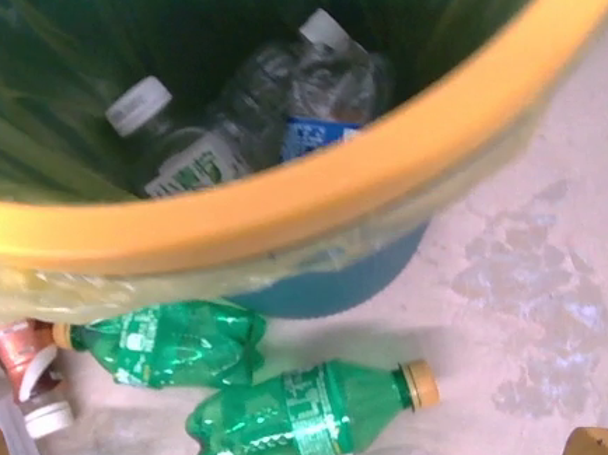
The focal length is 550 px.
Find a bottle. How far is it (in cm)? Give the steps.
Position in the image: (308, 417)
Edge pixels: (201, 445), (435, 381)
Apparent size = sqrt((435 - 201)^2 + (445 - 381)^2) = 243 px
Real size: about 15.2 cm
Depth = focal length * real size / apparent size = 550 * 15.2 / 243 = 34.4 cm
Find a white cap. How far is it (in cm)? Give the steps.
Position in the image: (147, 97)
Edge pixels: (112, 126), (163, 85)
Apparent size = sqrt((163 - 112)^2 + (126 - 85)^2) = 65 px
Real size: about 4.0 cm
Depth = focal length * real size / apparent size = 550 * 4.0 / 65 = 33.8 cm
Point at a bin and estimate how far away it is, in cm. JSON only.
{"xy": [484, 9], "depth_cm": 23.5}
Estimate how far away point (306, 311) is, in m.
0.38
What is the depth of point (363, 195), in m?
0.12
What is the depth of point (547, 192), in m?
0.41
